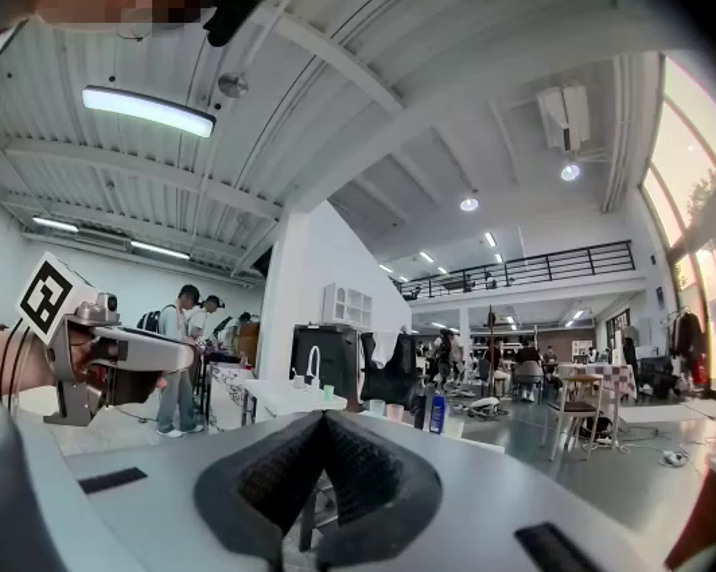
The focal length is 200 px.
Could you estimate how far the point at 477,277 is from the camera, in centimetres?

612.3 centimetres

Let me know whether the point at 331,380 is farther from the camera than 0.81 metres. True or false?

true

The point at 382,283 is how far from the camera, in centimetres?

462.6 centimetres

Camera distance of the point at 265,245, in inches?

117.5 inches

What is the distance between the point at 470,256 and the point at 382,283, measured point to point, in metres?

3.813 metres

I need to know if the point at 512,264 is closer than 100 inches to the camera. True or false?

false

